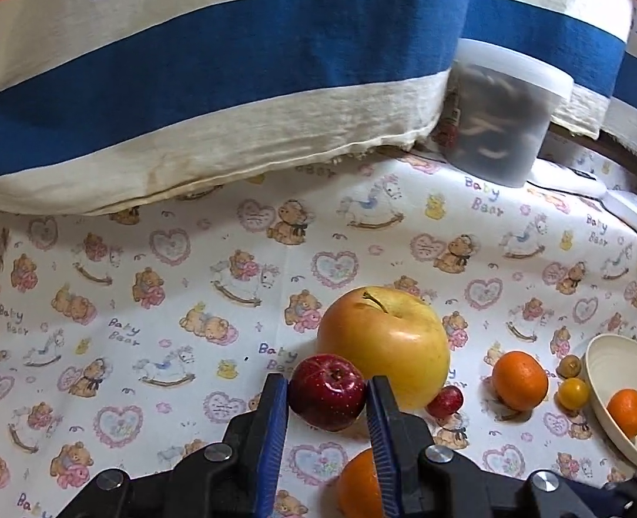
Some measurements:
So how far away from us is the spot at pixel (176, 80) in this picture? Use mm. Maybe 178 millimetres.
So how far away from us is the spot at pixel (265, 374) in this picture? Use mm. Maybe 253 millimetres.
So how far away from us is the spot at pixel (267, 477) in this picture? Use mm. Maybe 73 millimetres.
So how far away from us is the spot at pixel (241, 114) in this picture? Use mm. Maybe 193 millimetres.
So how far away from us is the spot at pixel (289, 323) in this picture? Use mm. Maybe 290 millimetres.
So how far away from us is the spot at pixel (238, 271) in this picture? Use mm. Maybe 281 millimetres.
